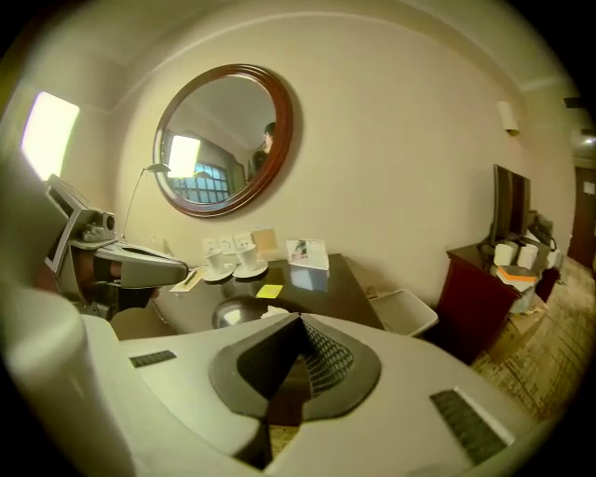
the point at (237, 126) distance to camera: 47.7cm
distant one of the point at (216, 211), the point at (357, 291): the point at (216, 211)
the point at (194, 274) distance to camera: 57.3cm
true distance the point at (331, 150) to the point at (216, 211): 55.5cm
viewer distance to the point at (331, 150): 50.2cm
